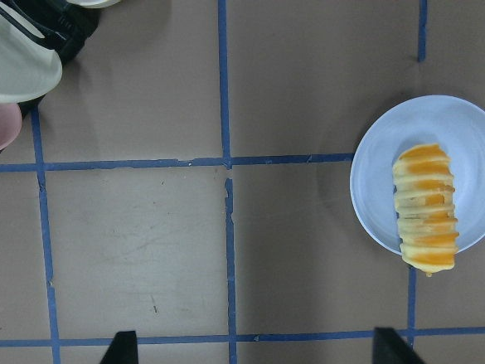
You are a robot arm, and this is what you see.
Is the fingertip distance to the plate @ column 448, row 120 shorter than 80 cm? Answer yes or no.
yes
Relative to the gripper, is the bread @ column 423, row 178 on the left? Answer yes or no.
no
what's the forward distance to the bread from the fingertips along the gripper's axis
Reply in plain English.
The remaining forward travel before the fingers are even with the bread is 29 cm.
